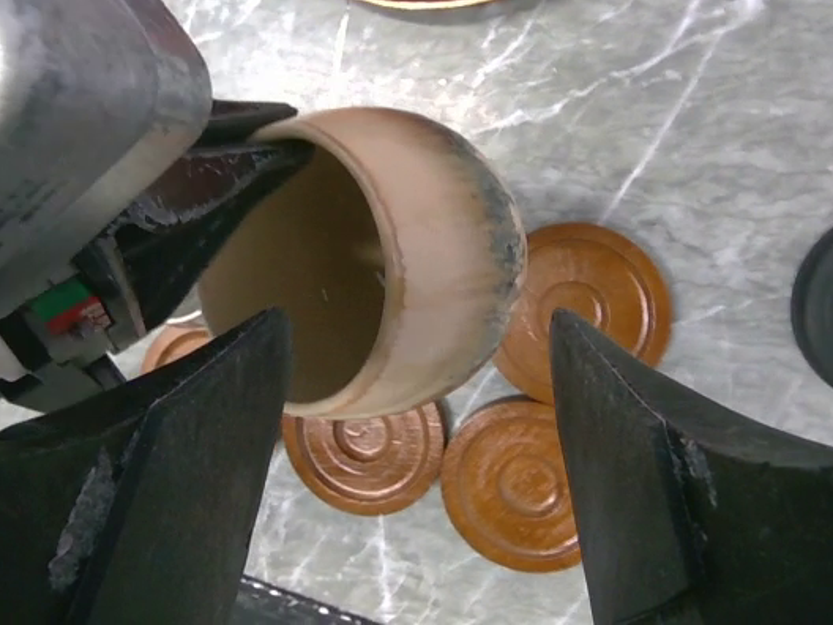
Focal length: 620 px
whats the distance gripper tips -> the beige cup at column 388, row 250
2.0 cm
